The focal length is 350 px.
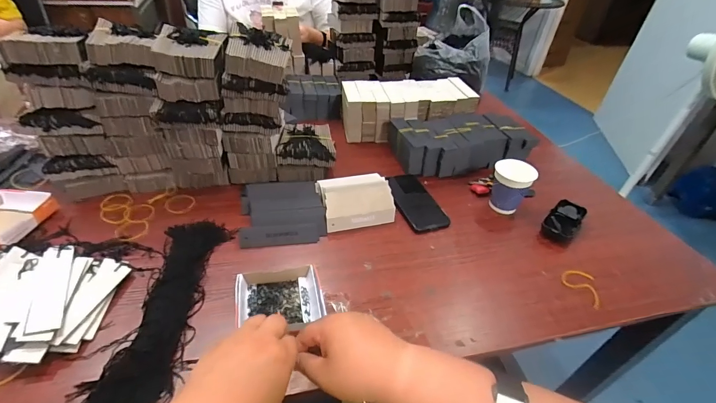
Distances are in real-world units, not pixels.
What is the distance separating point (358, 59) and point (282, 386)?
910mm

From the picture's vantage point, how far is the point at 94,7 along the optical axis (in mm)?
1673

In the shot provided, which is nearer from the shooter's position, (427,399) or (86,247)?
(427,399)

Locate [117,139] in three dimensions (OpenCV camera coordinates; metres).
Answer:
(-0.425, -0.109, 0.623)

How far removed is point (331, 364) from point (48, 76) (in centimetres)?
62.3

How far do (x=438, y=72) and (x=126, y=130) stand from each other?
75.4cm

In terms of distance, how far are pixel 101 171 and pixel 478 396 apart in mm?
690

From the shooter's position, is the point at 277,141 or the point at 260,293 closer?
the point at 260,293

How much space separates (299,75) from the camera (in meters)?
1.02

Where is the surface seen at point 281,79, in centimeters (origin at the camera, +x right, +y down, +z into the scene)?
(-12.9, -20.6, 59.6)

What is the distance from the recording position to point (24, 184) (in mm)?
663

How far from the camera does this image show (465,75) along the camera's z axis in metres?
0.99

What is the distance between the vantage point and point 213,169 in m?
0.67

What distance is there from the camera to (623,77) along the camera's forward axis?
2251 mm

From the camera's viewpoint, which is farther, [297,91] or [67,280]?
[297,91]

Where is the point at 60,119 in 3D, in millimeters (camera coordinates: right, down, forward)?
(-485, -133, 574)

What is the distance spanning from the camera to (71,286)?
46.0 centimetres

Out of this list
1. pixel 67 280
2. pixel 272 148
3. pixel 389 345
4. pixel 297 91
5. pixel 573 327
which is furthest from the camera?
pixel 297 91

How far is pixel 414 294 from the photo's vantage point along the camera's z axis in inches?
21.16

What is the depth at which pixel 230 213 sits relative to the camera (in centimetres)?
64.4

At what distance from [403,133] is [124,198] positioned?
0.56m

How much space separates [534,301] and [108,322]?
0.60 meters

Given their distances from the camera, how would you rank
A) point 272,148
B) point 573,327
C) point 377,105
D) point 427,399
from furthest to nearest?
point 377,105 > point 272,148 > point 573,327 > point 427,399
